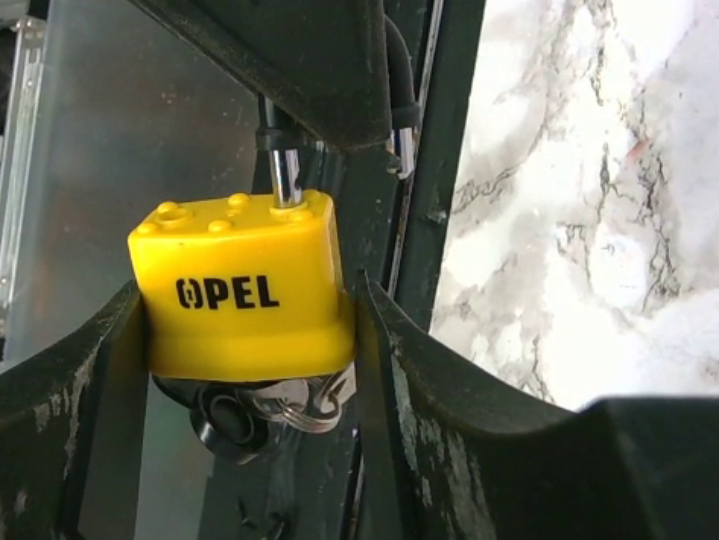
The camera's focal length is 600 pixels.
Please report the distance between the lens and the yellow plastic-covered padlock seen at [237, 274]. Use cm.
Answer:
12.2
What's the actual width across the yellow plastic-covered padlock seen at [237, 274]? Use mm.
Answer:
43
